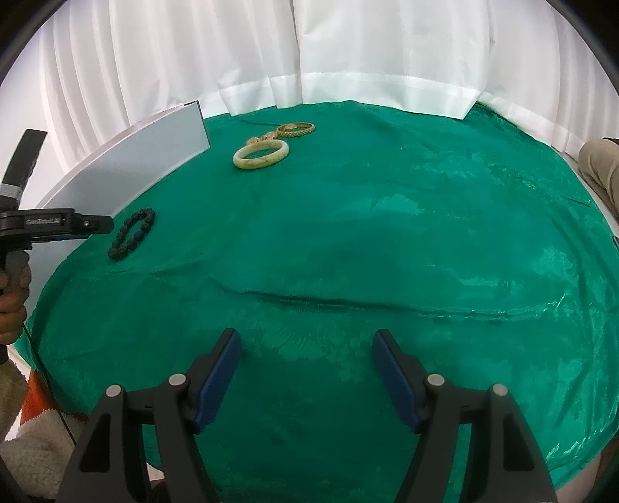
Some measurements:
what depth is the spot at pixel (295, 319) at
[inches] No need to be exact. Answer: 5 in.
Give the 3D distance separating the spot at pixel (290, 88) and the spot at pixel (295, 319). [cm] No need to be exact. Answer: 54 cm.
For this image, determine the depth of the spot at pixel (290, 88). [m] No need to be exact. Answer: 0.43 m.
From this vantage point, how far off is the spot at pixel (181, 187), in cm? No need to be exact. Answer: 27 cm.
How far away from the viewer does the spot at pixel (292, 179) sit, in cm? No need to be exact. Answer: 23 cm.
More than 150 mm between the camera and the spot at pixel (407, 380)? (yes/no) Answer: No.
